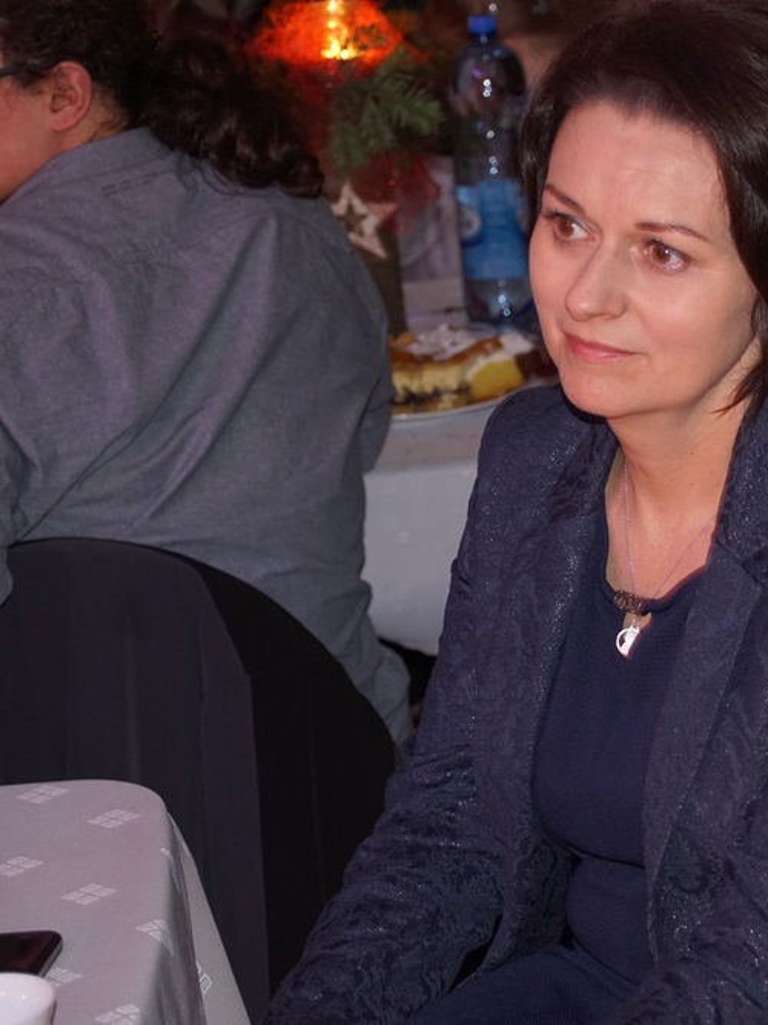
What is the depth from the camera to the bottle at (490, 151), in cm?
374.0
